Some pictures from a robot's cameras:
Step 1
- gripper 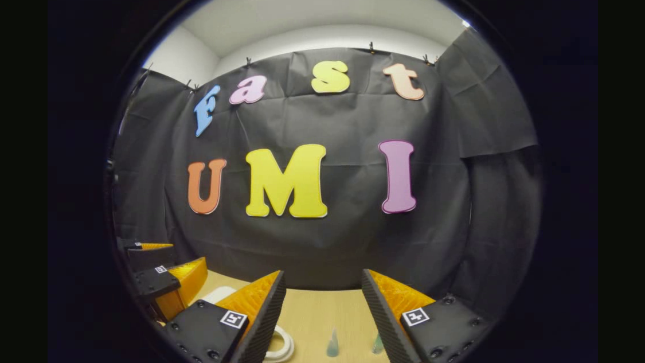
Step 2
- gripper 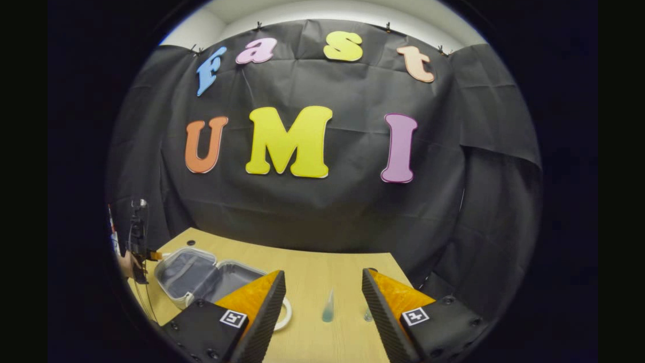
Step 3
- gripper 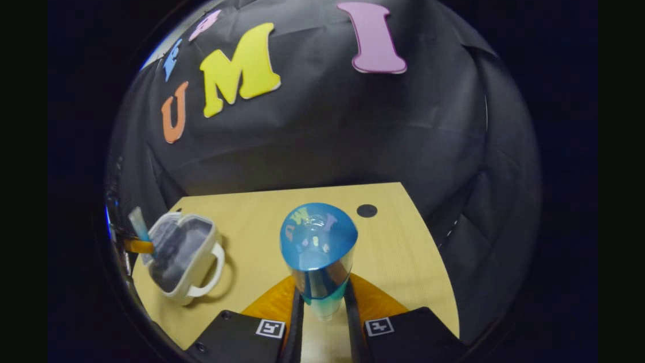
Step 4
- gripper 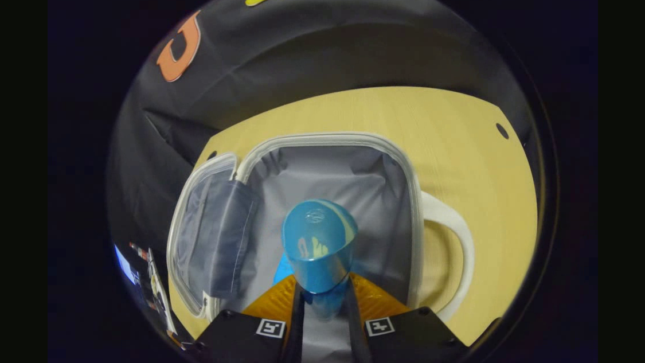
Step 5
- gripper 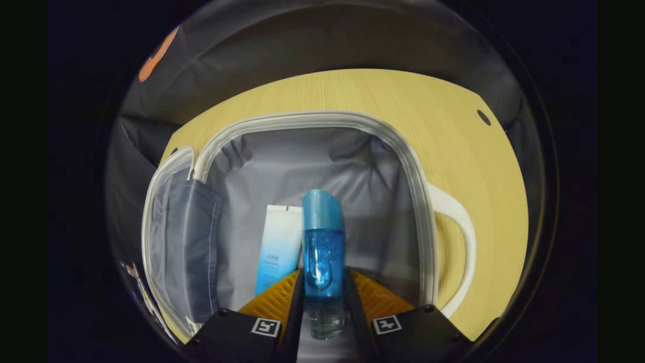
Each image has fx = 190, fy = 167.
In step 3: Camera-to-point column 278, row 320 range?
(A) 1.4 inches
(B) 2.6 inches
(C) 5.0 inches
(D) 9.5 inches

(B) 2.6 inches

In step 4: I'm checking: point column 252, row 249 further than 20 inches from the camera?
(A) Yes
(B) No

(B) No

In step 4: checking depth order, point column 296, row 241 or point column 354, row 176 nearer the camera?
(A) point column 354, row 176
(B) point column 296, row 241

(B) point column 296, row 241

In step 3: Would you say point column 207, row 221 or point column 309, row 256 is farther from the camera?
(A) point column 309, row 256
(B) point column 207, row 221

(B) point column 207, row 221

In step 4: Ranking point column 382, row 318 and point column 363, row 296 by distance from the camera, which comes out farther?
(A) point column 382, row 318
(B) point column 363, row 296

(B) point column 363, row 296

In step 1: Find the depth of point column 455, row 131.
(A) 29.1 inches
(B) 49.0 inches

(A) 29.1 inches

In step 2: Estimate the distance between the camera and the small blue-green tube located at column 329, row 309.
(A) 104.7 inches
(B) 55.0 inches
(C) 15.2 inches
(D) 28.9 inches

(C) 15.2 inches

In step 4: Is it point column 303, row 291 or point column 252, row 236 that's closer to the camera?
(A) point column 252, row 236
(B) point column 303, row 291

(B) point column 303, row 291

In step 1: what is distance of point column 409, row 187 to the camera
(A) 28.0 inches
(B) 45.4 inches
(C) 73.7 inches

(A) 28.0 inches

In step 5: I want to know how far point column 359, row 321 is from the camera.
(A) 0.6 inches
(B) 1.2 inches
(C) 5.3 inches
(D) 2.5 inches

(D) 2.5 inches

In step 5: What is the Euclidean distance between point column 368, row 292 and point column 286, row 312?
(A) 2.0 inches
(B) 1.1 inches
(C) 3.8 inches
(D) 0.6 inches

(A) 2.0 inches

